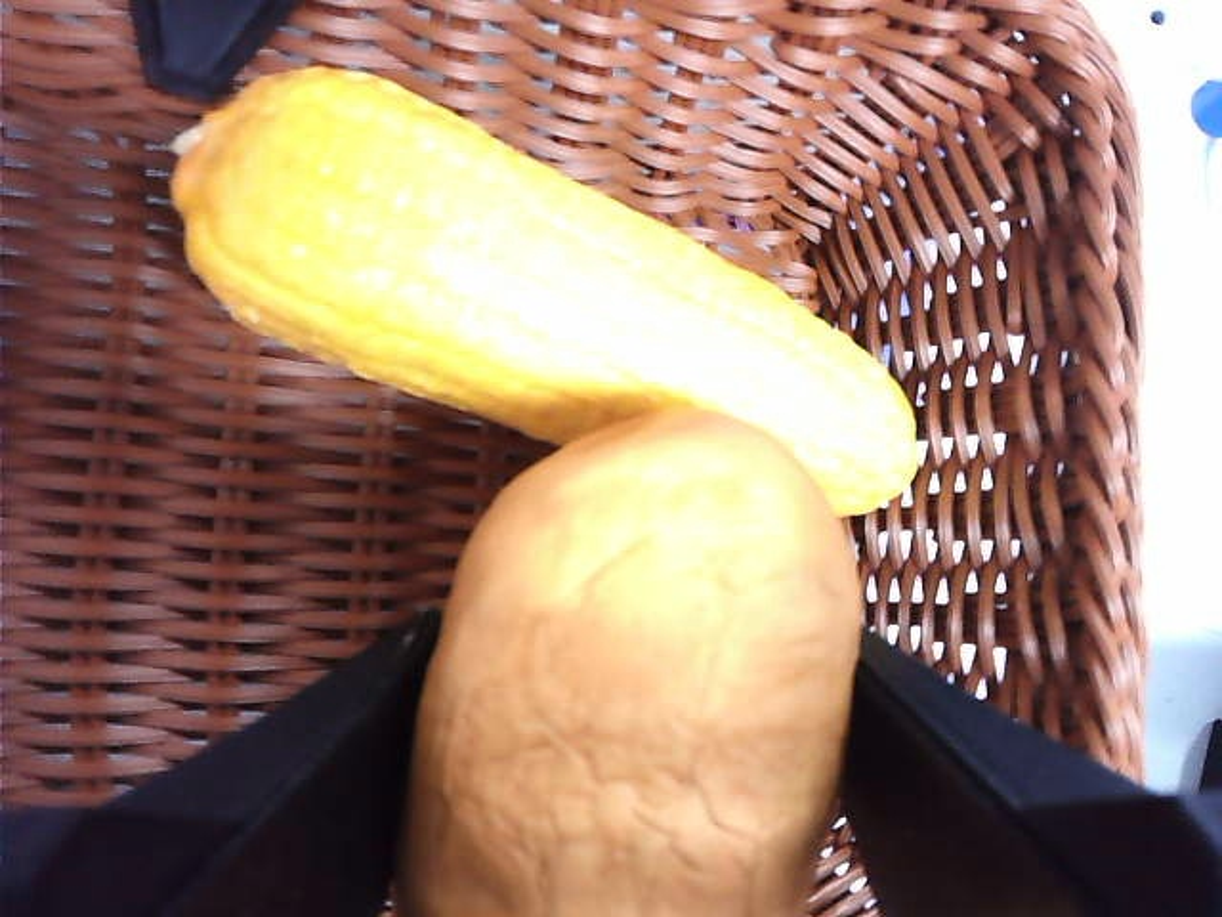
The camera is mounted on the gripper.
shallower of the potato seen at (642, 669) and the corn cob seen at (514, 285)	the potato
